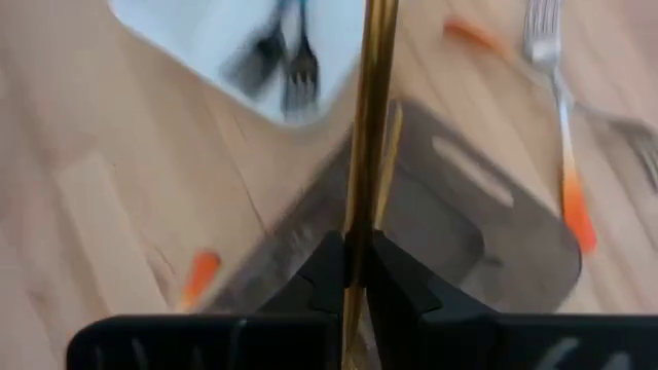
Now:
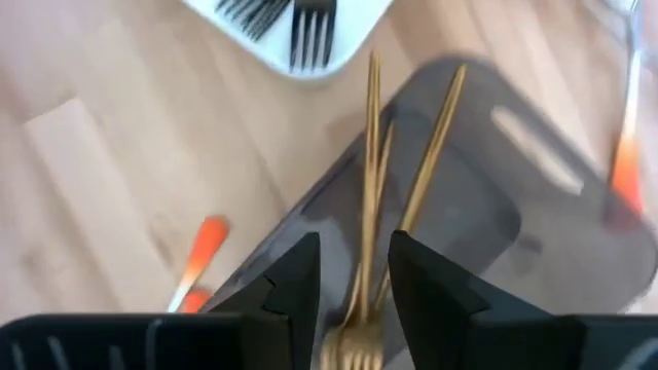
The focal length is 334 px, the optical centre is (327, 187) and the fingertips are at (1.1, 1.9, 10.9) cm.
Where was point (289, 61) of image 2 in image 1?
[282, 112]
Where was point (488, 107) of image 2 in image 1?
[430, 139]
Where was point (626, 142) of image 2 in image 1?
[568, 171]
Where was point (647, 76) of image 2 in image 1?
[579, 120]
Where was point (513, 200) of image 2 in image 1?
[475, 223]
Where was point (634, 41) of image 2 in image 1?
[561, 92]
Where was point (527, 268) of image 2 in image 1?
[494, 282]
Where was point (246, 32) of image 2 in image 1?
[242, 90]
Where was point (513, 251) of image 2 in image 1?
[481, 267]
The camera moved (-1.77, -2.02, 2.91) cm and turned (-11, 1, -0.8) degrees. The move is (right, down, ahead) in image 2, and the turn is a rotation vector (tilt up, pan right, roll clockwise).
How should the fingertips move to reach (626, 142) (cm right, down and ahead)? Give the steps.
Match in image 1: (568, 171)
Lens distortion: small
With the camera's turn undone = (568, 171) rotated by (11, -1, 0.8) degrees = (566, 109)
Shift in x = 566 - 626 = -60 px
Pixels from centre = 566 - 327 = 239 px
Depth = (focal length * move right - pixels from centre * move ahead) / shift = (334 * (-1.77) - 239 * 2.91) / (-60) = (-591.18 - 695.49) / (-60) = -1286.67 / (-60) = 21.4 cm
Right of the camera: about 19.4 cm
Down from the camera: about -2.9 cm
Offset = (right, down, depth) - fingertips = (19.4, -2.9, 21.4) - (1.1, 1.9, 10.9) = (18.3, -4.8, 10.5) cm
If I closed now, would that point be between the fingertips? no
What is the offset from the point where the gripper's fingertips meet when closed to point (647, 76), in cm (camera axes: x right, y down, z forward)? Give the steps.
Match in image 1: (579, 120)
Lens distortion: small
With the camera's turn undone = (579, 120) rotated by (11, -1, 0.8) degrees = (586, 55)
Shift in x = 586 - 647 = -61 px
Pixels from centre = 586 - 327 = 259 px
Depth = (focal length * move right - pixels from centre * move ahead) / shift = (334 * (-1.77) - 259 * 2.91) / (-61) = (-591.18 - 753.69) / (-61) = -1344.87 / (-61) = 22.0 cm
Right of the camera: about 21.3 cm
Down from the camera: about -7.4 cm
Offset = (right, down, depth) - fingertips = (21.3, -7.4, 22.0) - (1.1, 1.9, 10.9) = (20.2, -9.3, 11.1) cm
If I closed now, would that point be between the fingertips? no
